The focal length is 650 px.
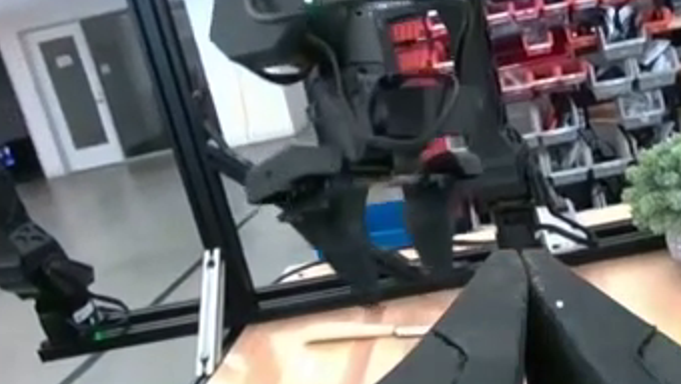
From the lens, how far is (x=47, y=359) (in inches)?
36.55

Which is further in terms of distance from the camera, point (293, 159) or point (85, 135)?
point (85, 135)

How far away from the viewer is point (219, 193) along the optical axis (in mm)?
817

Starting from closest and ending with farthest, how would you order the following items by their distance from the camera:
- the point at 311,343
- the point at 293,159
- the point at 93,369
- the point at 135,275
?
1. the point at 293,159
2. the point at 311,343
3. the point at 93,369
4. the point at 135,275

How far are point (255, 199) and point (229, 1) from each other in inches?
4.71

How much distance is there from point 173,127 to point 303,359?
0.31 metres

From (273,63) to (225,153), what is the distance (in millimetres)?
413

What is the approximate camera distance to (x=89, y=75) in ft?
18.22

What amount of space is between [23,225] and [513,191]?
0.60m

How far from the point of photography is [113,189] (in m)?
5.52

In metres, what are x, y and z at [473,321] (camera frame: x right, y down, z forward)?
(0.016, 0.015, 0.076)

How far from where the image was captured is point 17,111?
221.90 inches

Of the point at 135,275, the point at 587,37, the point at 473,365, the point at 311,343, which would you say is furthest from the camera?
the point at 135,275

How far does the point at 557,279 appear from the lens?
88 mm

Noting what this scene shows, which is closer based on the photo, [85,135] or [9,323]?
[9,323]

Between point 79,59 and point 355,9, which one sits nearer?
point 355,9

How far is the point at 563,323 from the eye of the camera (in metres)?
0.07

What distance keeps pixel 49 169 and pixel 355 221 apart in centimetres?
578.7

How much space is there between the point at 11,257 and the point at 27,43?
17.135ft

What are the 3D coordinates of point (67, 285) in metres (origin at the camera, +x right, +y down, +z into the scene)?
(-0.341, 0.117, 0.902)

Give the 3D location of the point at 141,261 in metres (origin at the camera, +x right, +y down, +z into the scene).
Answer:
(-1.056, 0.371, 3.780)

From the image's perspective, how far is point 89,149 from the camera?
18.615 ft

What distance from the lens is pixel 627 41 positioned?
210.7cm
